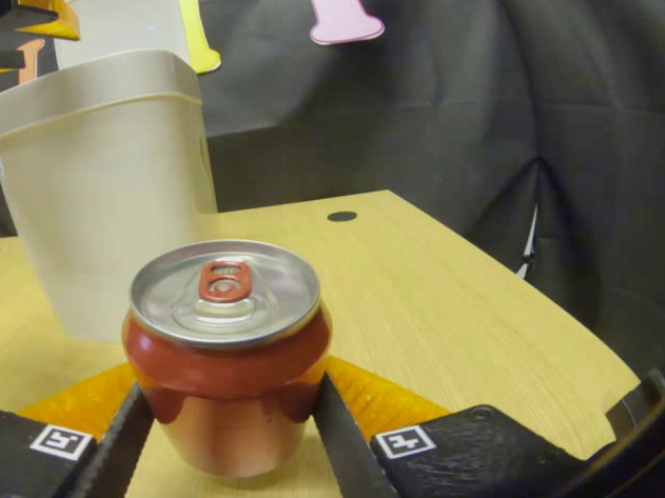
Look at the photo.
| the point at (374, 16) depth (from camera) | 56.4 centimetres |
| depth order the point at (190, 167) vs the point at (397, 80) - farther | The point at (397, 80) |
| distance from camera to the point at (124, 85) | 18.7 centimetres |
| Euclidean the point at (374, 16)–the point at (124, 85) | 63.0 centimetres |
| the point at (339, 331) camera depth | 31.0 centimetres |
